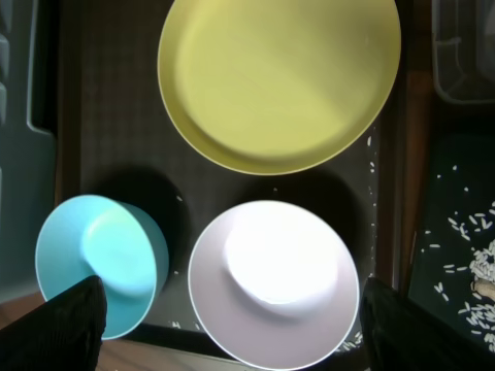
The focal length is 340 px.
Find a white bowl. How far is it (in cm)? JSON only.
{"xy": [274, 290], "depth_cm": 27.2}
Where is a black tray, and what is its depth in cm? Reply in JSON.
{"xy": [127, 160], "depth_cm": 31.3}
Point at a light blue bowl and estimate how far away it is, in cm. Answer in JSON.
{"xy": [100, 240], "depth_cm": 32.1}
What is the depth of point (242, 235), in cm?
27.5
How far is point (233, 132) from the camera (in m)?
0.280
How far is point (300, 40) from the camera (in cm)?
26.2
